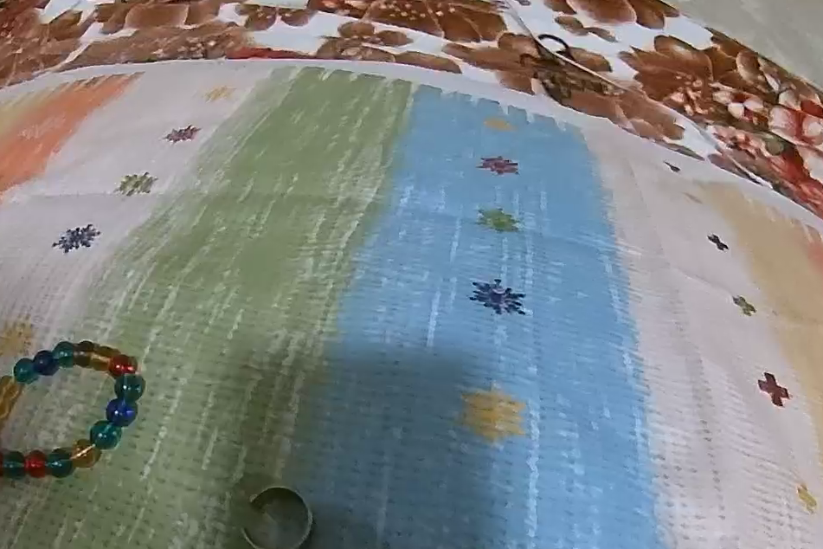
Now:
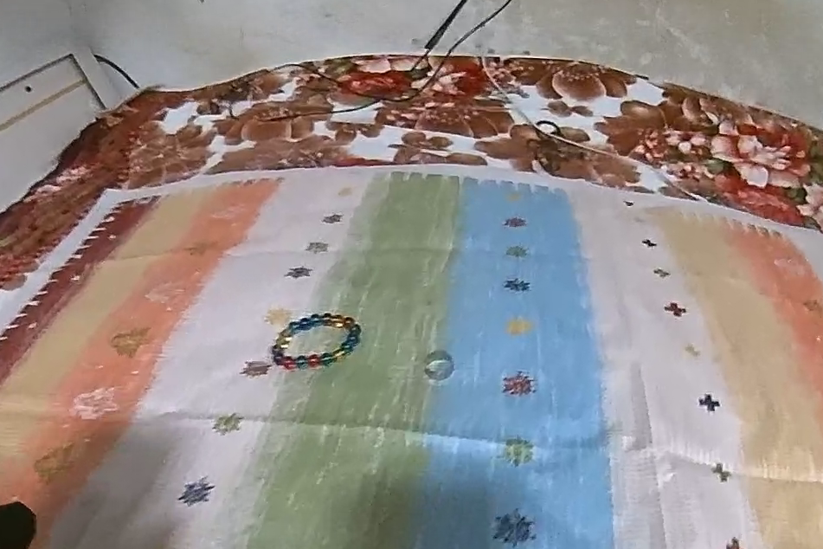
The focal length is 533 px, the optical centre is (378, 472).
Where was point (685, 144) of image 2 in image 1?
[737, 106]
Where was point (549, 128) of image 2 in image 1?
[555, 45]
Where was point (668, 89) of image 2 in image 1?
[717, 35]
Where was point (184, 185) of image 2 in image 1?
[22, 88]
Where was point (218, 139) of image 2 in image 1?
[94, 28]
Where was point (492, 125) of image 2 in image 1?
[474, 29]
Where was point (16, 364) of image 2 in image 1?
out of view
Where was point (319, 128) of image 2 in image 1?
[226, 12]
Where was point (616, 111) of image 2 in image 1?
[648, 44]
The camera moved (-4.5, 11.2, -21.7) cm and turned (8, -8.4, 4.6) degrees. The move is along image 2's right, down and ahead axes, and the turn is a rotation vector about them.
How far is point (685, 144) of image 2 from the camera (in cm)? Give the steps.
In image 1: (737, 106)
Lens distortion: too large to triangulate
Depth: about 59.3 cm
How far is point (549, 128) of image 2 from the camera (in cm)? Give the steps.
In image 1: (555, 45)
Lens distortion: too large to triangulate
Depth: about 64.8 cm
